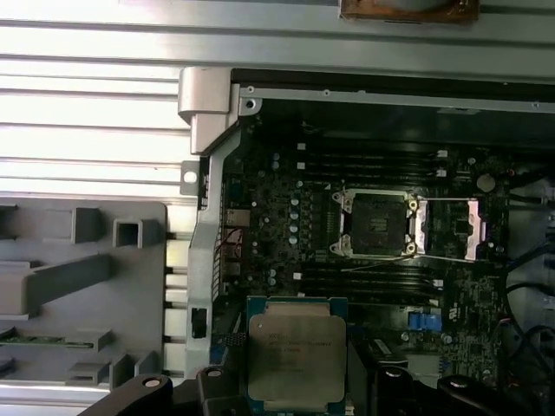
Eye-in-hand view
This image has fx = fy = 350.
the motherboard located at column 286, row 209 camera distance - 373 millimeters
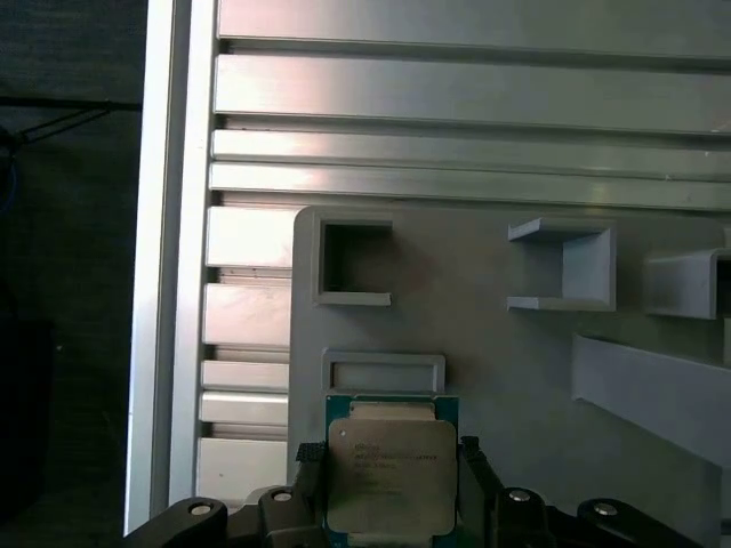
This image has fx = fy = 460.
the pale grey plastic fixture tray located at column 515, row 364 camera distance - 226 millimeters
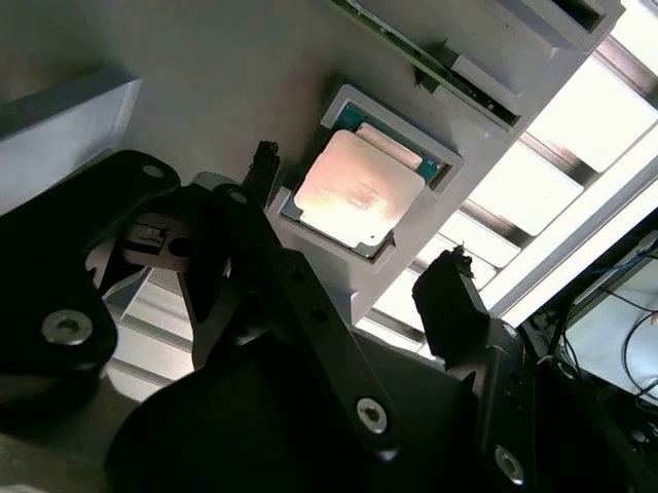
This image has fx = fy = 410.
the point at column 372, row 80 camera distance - 157 millimeters
